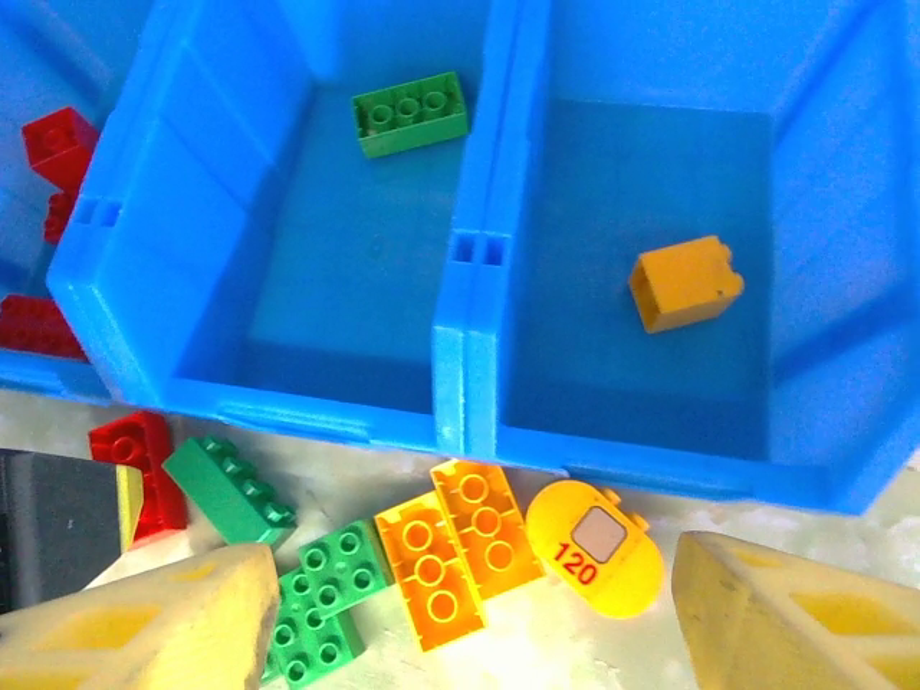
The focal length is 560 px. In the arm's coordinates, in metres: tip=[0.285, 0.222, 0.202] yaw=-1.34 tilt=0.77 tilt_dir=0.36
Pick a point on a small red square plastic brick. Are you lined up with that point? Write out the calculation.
Small red square plastic brick: at (135, 439)
Where the gripper would land if lowered straight down: (521, 548)
Error right in the picture ≈ -0.198 m
Error up in the picture ≈ 0.056 m
Picture right, in the arm's axes = (cos(yaw), sin(yaw)) = (cos(-1.34), sin(-1.34)) = (0.229, -0.973)
Picture up, in the arm's axes = (-sin(yaw), cos(yaw)) = (0.973, 0.229)
Move = error right * picture right + error up * picture up = -0.198 * (0.229, -0.973) + 0.056 * (0.973, 0.229) = (0.009, 0.205) m
Goal = tip + move = (0.285, 0.222) + (0.009, 0.205) = (0.294, 0.427) m
Distance to move = sqrt(0.009^2 + 0.205^2) = 0.205 m
Lined up (within 0.02 m)? 0.205 >= 0.02, so no
